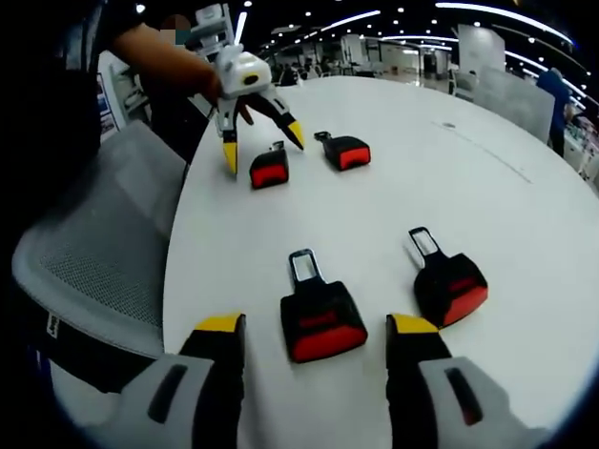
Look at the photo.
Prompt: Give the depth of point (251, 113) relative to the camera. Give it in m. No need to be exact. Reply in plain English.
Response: Point (251, 113) appears at a camera distance of 0.65 m.

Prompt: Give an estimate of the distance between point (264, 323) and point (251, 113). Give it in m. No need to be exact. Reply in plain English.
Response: The straight-line distance between point (264, 323) and point (251, 113) is 0.72 m.

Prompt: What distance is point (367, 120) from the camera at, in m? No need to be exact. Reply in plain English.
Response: Point (367, 120) lies at roughly 0.39 m from the camera.

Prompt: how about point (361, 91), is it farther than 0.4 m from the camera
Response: yes

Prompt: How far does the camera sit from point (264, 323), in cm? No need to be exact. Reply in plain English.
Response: From the viewpoint of this photo, point (264, 323) is 14 cm away.

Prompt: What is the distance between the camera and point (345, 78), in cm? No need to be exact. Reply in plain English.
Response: Point (345, 78) is at a depth of 112 cm.

